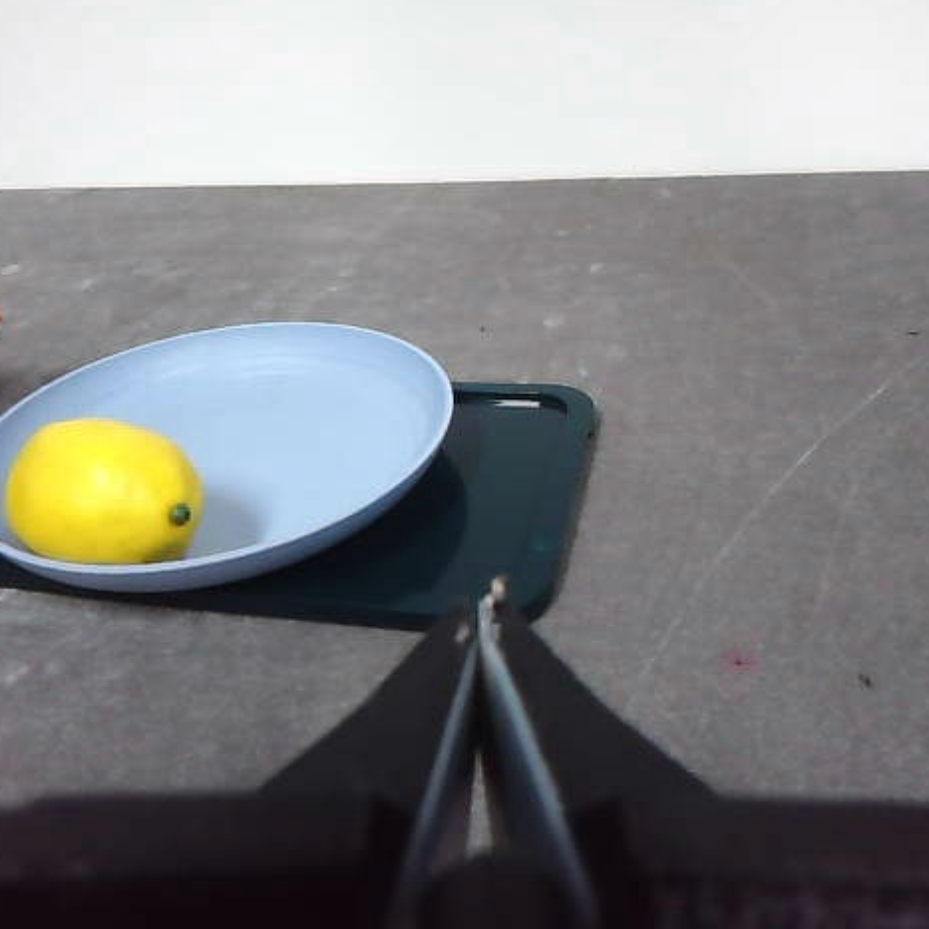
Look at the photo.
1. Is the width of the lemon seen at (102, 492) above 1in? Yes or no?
Yes
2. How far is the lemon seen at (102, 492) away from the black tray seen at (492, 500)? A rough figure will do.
6in
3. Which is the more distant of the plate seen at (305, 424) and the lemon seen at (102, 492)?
The plate
